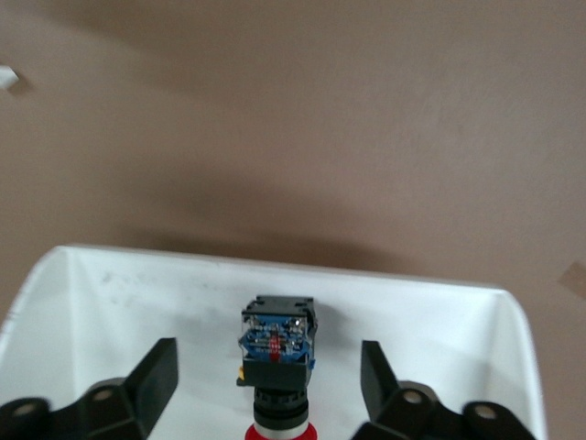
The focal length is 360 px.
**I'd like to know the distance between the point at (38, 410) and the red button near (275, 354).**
approx. 10.3cm

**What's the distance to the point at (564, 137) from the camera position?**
approx. 29.4cm

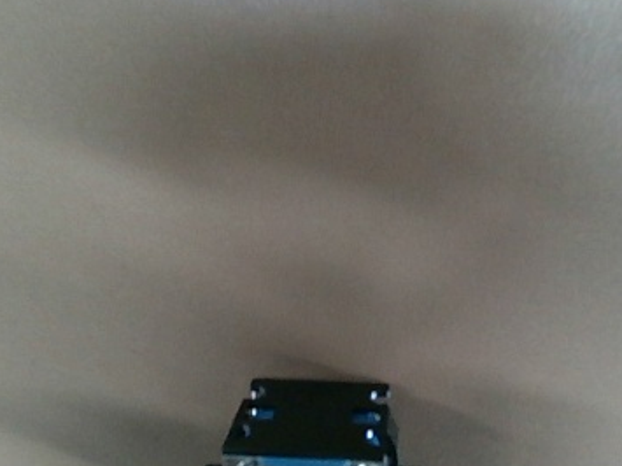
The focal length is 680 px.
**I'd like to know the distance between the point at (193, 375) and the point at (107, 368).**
approx. 2.1cm

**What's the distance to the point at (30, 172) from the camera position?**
approx. 15.1cm

